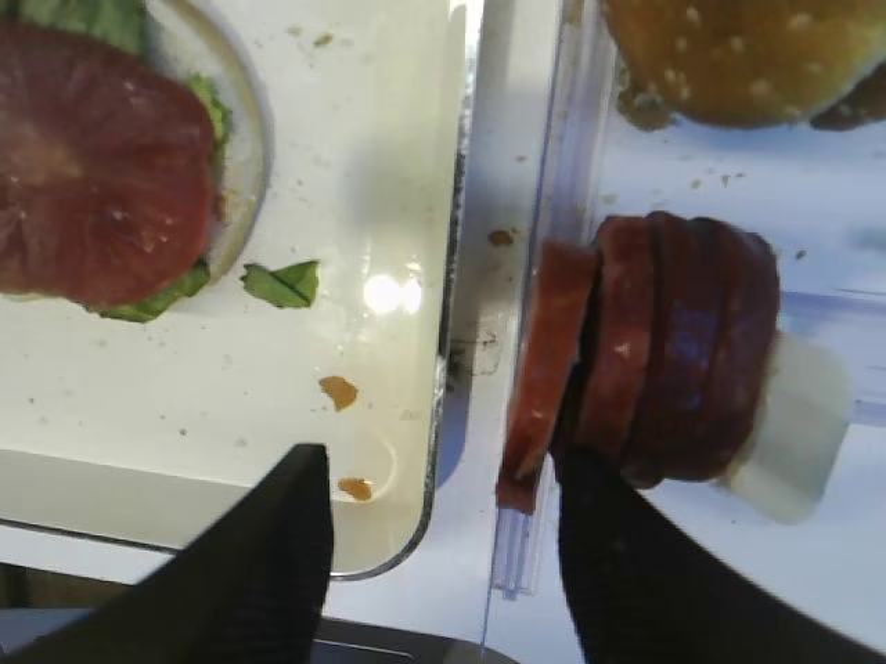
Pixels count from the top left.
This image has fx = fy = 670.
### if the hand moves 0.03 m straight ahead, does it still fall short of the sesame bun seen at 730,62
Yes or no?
no

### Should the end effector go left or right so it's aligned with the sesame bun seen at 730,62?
right

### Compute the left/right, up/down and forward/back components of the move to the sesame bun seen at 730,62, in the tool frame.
right: 0.045 m, up: 0.071 m, forward: 0.017 m

